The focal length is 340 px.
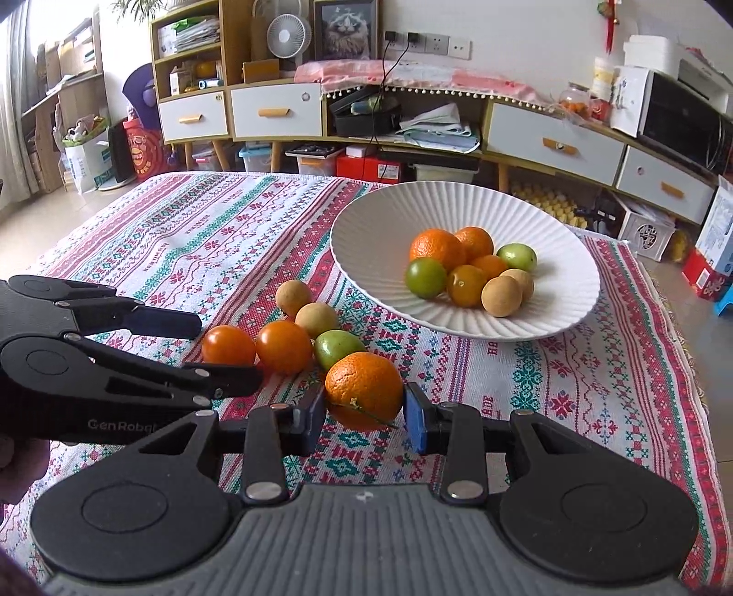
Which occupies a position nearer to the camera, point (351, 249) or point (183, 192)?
point (351, 249)

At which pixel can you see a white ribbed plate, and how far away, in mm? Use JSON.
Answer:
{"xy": [361, 216], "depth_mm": 279}

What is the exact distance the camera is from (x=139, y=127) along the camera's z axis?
3.903ft

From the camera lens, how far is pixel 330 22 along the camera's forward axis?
96.4 cm

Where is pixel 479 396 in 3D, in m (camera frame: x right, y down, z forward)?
(0.068, 0.050, 0.189)

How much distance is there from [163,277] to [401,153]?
38.77 inches

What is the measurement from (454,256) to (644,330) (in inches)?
7.55

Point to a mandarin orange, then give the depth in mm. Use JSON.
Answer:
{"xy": [363, 390], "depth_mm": 132}

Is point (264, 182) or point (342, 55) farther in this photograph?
point (342, 55)

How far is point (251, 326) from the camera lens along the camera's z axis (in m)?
0.230

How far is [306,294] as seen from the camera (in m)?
0.232

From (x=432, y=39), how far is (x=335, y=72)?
0.426m

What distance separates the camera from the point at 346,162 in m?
1.115

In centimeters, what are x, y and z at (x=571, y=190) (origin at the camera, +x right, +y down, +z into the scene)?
(85.3, -49.7, 114.6)

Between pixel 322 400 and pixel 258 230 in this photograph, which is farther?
pixel 258 230

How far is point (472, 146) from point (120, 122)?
1647mm

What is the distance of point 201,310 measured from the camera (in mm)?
237

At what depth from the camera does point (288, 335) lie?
197mm

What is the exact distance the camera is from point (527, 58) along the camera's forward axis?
899mm
